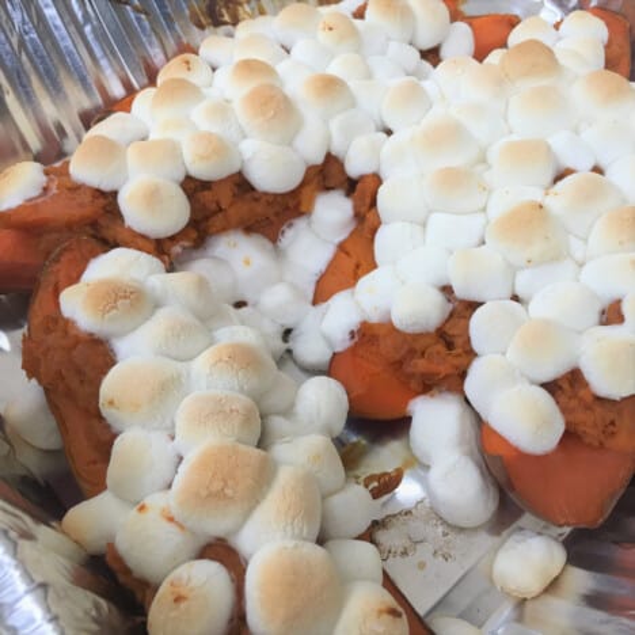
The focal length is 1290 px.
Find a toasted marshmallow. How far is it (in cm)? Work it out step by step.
Pixel: (220, 486)
Edge pixels: (179, 520), (265, 452)
Size in the image = sqrt((265 - 179)^2 + (520 - 452)^2) = 110 px
True size ≈ 1.9 cm
Distance from the camera = focal length * true size / size in the image = 1290 * 1.9 / 110 = 22.3 cm
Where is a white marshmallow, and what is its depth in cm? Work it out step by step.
Pixel: (312, 460)
Edge pixels: (278, 441), (345, 479)
Size in the image = sqrt((345 - 278)^2 + (479 - 441)^2) = 77 px
True size ≈ 1.4 cm
Distance from the camera = focal length * true size / size in the image = 1290 * 1.4 / 77 = 23.5 cm
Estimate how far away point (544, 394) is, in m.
0.256
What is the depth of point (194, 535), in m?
0.231
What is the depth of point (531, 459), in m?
0.258
